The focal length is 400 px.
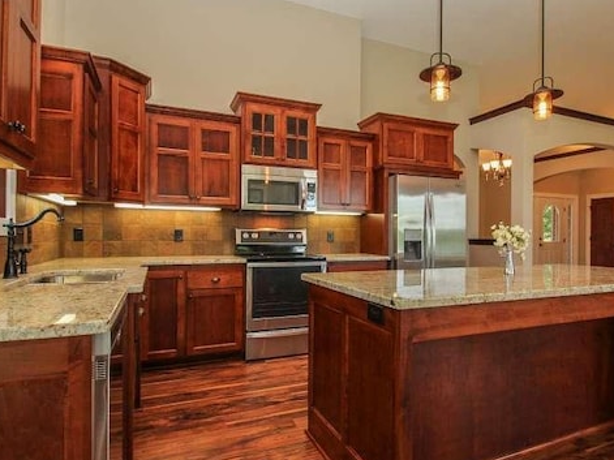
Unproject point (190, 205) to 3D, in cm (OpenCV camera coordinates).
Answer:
(-107, -23, 381)

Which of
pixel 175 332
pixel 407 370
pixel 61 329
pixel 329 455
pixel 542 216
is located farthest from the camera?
pixel 542 216

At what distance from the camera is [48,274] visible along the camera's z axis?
98.2 inches

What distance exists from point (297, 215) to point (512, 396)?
2844 mm

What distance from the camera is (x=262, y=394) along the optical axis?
9.54 ft

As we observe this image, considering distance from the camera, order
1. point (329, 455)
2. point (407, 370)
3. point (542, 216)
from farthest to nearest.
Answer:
1. point (542, 216)
2. point (329, 455)
3. point (407, 370)

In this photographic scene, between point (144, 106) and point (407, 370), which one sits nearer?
point (407, 370)

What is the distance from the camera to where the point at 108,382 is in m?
1.16

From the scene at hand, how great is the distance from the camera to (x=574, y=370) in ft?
7.13

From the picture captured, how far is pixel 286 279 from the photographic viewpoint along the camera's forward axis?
12.2ft

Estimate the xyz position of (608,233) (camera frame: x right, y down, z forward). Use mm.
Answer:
(6920, 91, 8665)

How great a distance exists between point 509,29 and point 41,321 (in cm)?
585

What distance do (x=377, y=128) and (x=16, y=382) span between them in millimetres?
3947

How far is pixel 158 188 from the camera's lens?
12.2 feet

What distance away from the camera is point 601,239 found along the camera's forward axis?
8.77 m

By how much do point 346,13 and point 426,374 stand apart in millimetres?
4339

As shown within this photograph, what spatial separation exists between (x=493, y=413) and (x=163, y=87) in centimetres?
394

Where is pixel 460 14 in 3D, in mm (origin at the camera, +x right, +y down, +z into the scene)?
(1901, -2649, 4757)

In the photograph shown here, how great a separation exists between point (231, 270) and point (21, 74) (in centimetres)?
225

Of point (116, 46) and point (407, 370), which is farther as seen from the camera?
point (116, 46)

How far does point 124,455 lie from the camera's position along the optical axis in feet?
5.69

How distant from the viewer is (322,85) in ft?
15.3

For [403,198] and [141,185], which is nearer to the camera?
[141,185]
